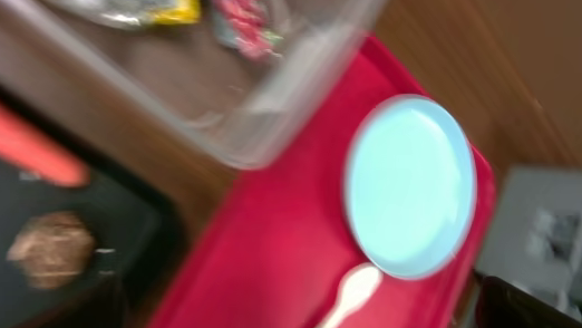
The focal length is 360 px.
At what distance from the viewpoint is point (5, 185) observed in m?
0.225

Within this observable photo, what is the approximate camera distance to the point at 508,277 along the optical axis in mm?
411

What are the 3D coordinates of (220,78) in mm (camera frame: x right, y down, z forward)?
(-56, -68, 292)

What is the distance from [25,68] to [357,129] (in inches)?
10.42

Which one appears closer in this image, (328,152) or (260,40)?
(260,40)

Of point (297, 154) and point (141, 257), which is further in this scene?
point (297, 154)

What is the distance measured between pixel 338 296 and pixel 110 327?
284 mm

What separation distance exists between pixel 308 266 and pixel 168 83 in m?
0.194

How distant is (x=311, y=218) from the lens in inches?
12.99

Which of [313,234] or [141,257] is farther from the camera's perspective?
[313,234]

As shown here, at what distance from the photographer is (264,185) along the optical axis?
12.14 inches

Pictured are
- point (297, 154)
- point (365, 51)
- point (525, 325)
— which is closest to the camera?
point (525, 325)

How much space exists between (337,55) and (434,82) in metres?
0.227

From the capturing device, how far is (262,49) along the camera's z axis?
282 mm

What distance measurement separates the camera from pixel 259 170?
0.306 metres

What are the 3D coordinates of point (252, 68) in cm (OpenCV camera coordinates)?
(-3.2, -8.0, 30.6)

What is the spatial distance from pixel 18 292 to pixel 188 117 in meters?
0.156

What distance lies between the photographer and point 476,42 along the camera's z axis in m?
0.452

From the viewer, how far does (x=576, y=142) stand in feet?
1.801

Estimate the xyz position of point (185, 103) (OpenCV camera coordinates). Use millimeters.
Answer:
(-80, -46, 279)

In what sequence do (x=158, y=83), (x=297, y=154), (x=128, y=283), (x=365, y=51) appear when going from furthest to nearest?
(x=365, y=51), (x=297, y=154), (x=158, y=83), (x=128, y=283)

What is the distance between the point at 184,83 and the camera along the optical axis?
279mm

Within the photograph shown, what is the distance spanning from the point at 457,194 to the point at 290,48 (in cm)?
25.8
